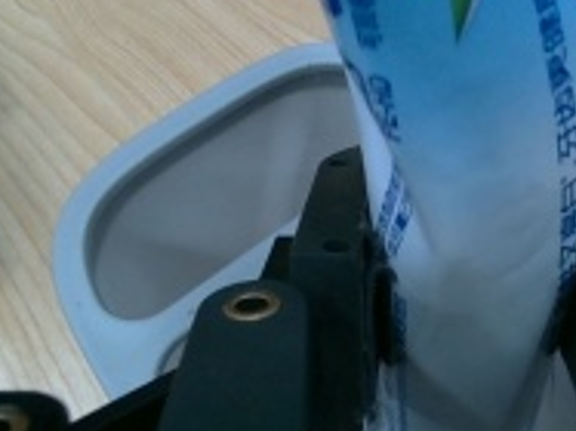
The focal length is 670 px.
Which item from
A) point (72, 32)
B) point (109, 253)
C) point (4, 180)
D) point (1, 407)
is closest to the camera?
point (1, 407)

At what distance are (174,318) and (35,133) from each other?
0.628 ft

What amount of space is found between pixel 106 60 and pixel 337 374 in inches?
9.65

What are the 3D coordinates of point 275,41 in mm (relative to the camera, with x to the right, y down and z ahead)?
(-4, -74, 285)

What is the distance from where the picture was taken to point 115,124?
28.0 cm

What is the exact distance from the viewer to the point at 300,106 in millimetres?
142

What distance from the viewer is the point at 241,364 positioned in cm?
6.6

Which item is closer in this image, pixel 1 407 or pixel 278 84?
pixel 1 407

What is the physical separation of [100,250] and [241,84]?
0.135 feet

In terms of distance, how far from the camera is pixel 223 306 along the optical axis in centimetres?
7.5

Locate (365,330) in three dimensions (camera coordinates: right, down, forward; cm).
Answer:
(0.9, 1.4, 7.9)

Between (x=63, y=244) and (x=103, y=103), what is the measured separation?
6.71 inches

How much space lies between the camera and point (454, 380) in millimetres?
81

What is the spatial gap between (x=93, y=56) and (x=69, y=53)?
0.012 m

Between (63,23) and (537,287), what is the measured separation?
0.925 feet

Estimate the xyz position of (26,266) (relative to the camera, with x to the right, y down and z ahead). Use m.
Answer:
(-0.091, 0.018, 0.259)

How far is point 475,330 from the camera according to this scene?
0.253 feet

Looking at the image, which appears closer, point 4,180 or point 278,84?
point 278,84

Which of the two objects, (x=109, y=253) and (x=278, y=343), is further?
(x=109, y=253)

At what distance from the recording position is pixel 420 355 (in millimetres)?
81

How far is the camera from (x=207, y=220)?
0.144 meters

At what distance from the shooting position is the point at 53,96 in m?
0.292

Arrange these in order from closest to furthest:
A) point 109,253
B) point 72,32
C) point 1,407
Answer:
1. point 1,407
2. point 109,253
3. point 72,32
